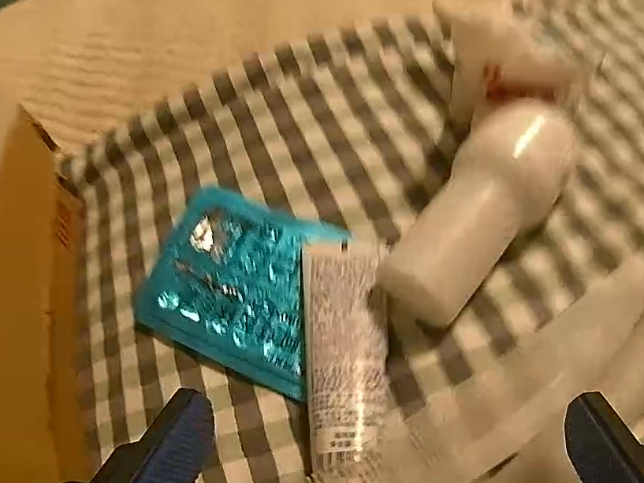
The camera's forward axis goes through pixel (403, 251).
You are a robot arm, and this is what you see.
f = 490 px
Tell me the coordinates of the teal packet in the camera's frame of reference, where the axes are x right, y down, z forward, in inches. (-2.3, 0.4, 6.3)
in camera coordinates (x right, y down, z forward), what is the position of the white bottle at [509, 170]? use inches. (1.5, -1.2, 6.0)
